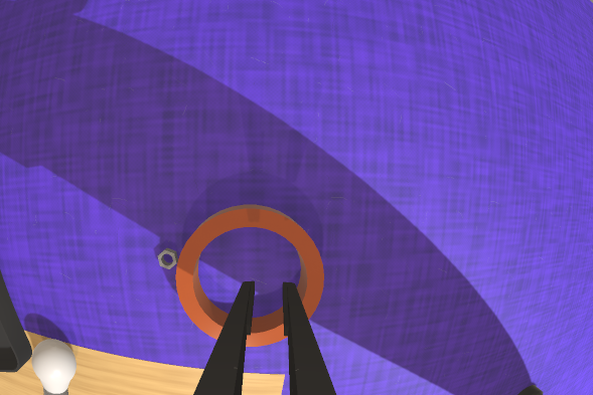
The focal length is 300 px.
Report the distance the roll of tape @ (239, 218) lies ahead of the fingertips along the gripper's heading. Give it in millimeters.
39
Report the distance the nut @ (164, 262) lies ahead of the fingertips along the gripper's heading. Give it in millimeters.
47
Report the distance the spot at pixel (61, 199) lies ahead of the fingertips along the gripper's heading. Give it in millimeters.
52
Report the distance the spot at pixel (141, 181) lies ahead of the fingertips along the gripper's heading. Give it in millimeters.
61
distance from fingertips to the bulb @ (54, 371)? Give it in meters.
0.196
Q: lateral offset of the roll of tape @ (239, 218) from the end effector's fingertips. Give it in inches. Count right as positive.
-0.7
